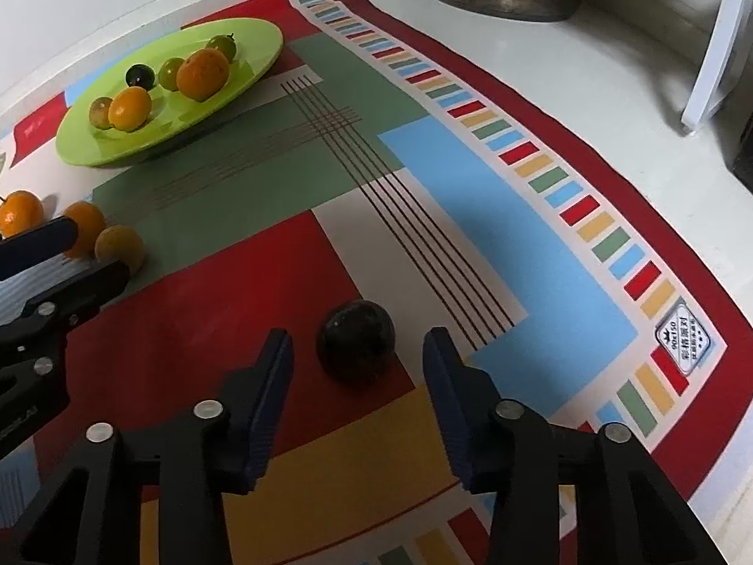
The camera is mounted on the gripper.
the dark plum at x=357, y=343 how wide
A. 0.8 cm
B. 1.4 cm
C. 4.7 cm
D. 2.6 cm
D. 2.6 cm
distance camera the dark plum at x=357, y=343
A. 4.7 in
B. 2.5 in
A. 4.7 in
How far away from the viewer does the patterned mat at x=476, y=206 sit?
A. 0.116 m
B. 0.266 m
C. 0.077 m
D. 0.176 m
D. 0.176 m
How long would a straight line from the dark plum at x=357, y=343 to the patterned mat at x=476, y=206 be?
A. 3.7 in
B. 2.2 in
A. 3.7 in
